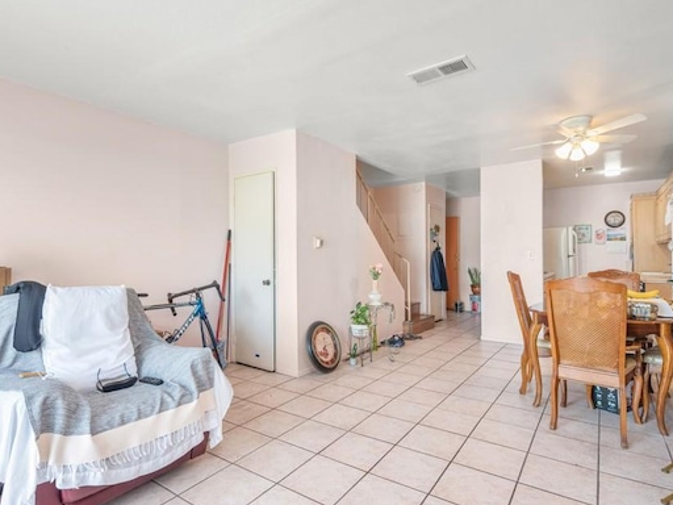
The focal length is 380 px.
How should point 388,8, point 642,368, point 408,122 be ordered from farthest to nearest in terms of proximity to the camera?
point 408,122
point 642,368
point 388,8

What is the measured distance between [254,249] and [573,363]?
3112 millimetres

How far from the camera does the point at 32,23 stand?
209 centimetres

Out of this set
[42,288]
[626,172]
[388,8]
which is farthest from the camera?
[626,172]

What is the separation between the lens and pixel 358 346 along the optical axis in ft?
15.7

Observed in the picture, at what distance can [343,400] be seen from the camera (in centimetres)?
333

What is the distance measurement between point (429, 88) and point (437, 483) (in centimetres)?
268

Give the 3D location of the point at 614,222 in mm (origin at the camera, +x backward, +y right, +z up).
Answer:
(-6712, 4926, 527)

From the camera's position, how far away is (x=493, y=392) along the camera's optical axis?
3480 mm

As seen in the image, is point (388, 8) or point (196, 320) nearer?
point (388, 8)

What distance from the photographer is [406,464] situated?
2.30 m

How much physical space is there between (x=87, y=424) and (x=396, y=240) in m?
5.83

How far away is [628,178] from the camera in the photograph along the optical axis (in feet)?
20.7

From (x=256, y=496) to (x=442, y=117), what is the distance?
3.31 m

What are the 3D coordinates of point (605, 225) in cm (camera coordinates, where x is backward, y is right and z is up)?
(-680, 482, 49)

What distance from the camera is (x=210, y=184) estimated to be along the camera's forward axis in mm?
4267

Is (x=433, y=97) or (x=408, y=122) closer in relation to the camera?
(x=433, y=97)

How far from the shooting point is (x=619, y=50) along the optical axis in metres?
2.36

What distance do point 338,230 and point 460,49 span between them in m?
2.52

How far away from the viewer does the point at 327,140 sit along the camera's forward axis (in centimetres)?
431

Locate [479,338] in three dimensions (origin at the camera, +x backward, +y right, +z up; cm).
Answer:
(-569, 213, -128)

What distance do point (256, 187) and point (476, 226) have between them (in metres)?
5.67

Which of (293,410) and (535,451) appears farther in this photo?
(293,410)
